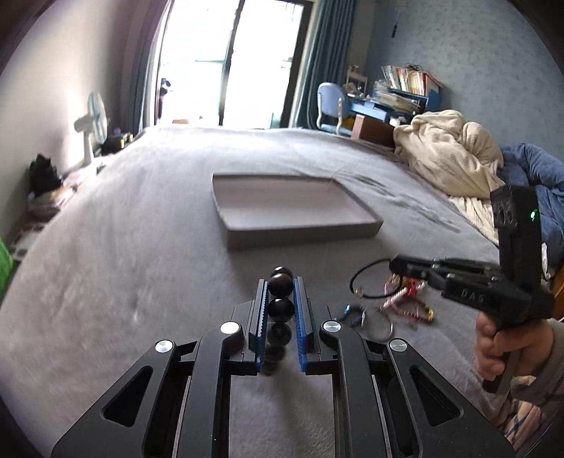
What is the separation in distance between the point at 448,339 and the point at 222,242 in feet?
1.172

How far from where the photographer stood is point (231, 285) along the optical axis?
23.8 centimetres

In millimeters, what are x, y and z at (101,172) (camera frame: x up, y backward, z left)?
(162, -415, 486)

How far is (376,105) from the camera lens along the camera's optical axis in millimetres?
1465

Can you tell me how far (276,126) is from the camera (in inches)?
98.90

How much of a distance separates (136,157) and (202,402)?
0.675 meters

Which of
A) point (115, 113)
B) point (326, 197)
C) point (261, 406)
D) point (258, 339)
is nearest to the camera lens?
point (258, 339)

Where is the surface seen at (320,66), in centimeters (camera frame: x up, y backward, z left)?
(186.9, -189.1, -42.8)

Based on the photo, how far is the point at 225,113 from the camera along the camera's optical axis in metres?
2.389

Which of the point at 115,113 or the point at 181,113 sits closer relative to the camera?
the point at 115,113

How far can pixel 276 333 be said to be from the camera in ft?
0.368

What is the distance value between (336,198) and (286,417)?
457 mm

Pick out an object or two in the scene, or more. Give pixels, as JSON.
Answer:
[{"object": "thin black cord", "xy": [366, 278]}]

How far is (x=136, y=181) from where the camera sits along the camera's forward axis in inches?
15.56

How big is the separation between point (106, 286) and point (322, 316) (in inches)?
9.46

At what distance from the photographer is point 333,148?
974 millimetres

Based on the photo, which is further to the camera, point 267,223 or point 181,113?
point 181,113

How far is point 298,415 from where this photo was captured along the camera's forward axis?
126 millimetres
